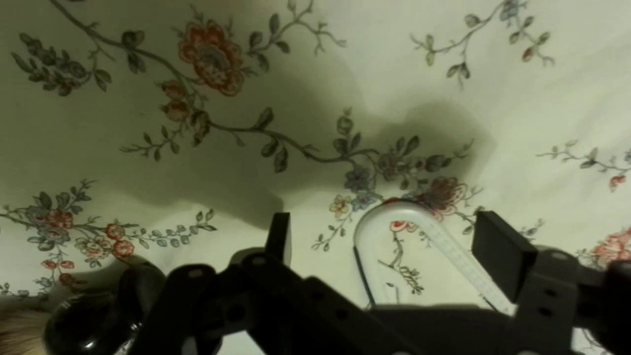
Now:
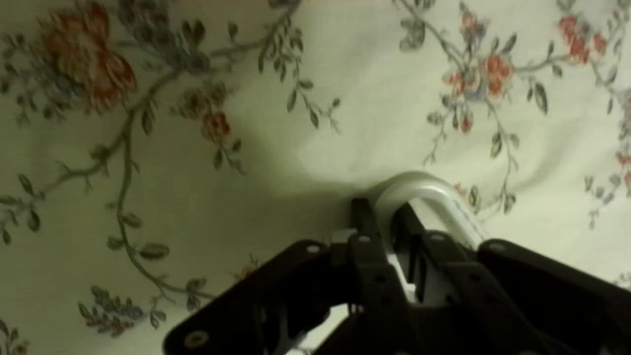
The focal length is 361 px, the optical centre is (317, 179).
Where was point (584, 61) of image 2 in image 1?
out of view
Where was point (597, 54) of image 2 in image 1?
out of view
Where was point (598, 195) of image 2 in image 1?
out of view
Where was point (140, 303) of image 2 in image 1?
[81, 62]
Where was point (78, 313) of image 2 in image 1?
[18, 68]
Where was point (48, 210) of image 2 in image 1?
out of view
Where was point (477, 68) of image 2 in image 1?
out of view
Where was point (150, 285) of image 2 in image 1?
[86, 40]
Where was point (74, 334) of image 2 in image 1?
[23, 92]
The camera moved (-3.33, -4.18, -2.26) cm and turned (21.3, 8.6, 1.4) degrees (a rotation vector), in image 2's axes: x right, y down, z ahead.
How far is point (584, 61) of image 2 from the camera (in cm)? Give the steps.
Match in image 1: out of view, so can't triangulate
Depth by eye: about 18.7 cm
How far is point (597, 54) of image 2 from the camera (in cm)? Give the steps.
Match in image 1: out of view, so can't triangulate
Depth by eye: about 18.9 cm
